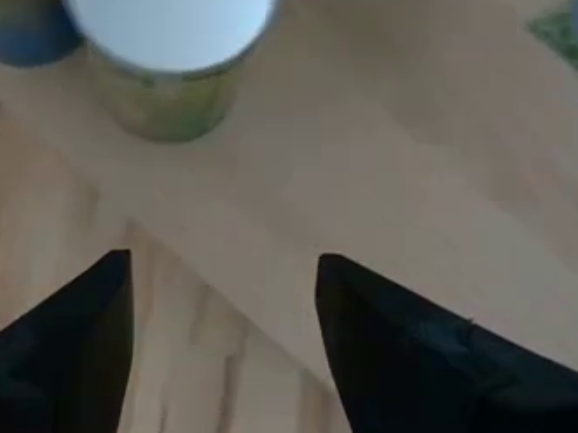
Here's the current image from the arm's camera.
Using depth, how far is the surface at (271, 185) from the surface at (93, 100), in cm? 9.3 centimeters
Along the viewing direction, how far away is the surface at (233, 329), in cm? 39.9 centimeters
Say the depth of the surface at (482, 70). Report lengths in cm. 29.5 centimeters
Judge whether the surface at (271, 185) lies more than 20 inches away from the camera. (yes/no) no
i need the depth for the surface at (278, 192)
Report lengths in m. 0.267 meters
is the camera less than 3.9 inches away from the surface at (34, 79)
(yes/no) no
